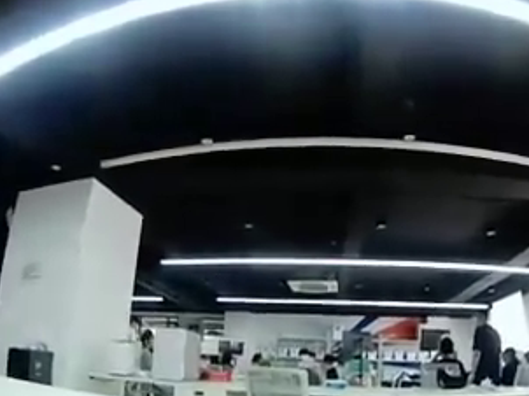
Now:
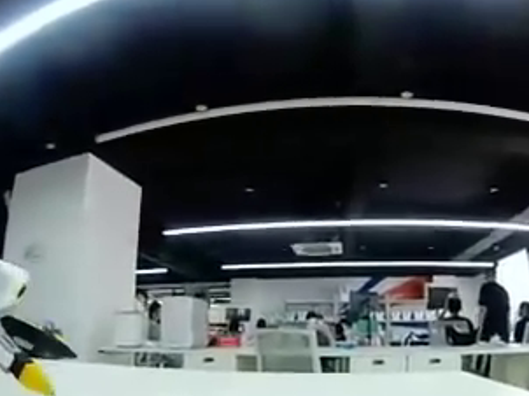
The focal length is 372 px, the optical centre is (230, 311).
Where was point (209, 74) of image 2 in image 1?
[216, 107]
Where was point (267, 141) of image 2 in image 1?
[269, 177]
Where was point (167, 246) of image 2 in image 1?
[163, 275]
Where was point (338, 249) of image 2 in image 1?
[334, 287]
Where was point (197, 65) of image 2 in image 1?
[205, 98]
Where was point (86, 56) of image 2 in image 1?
[97, 81]
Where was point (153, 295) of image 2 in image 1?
[147, 323]
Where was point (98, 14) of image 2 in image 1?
[112, 40]
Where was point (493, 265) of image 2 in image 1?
[487, 307]
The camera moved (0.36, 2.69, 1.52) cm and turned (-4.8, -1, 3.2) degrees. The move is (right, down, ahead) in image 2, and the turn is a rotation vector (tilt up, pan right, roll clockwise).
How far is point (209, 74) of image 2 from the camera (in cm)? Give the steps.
Same point in image 1: (216, 107)
Lens distortion: too large to triangulate
Depth by eye ≈ 238.3 cm
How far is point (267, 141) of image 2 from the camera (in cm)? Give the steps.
Same point in image 1: (269, 177)
Lens distortion: too large to triangulate
Depth by eye ≈ 327.2 cm
